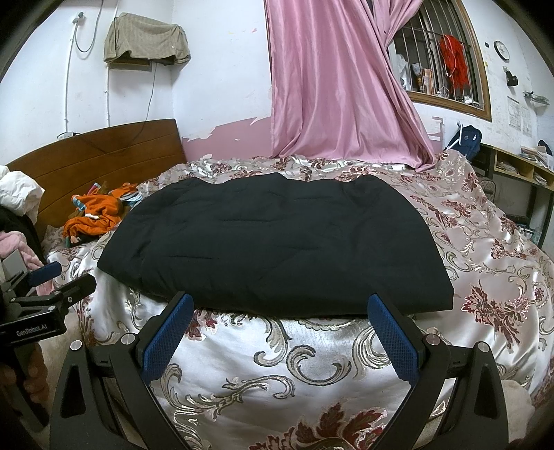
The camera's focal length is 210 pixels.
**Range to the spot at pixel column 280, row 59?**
1.03 m

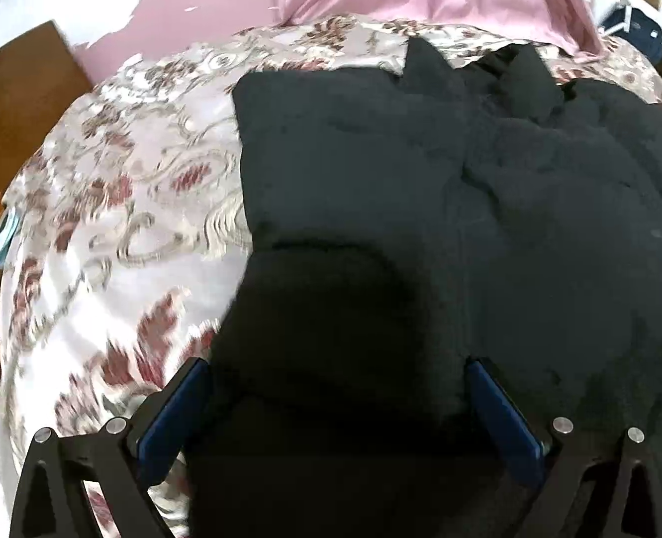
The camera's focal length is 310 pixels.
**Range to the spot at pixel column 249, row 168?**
0.16 m

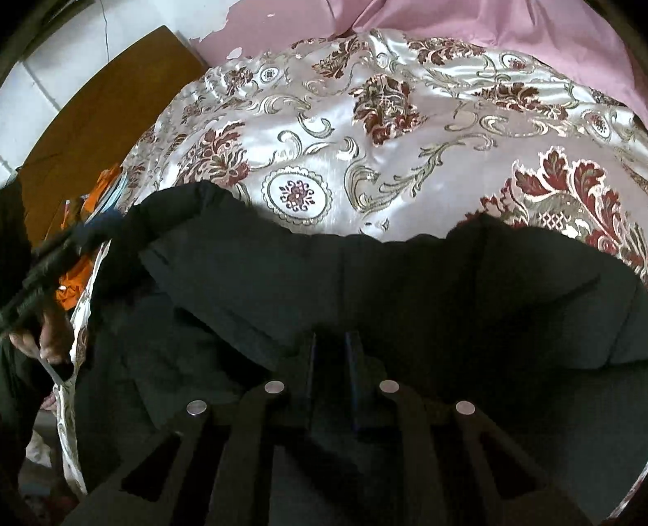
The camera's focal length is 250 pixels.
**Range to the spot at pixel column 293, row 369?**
0.09 m

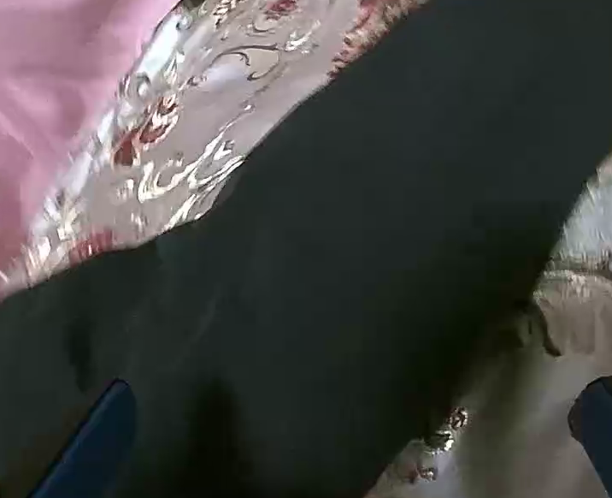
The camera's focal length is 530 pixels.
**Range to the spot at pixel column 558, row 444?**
0.12 m

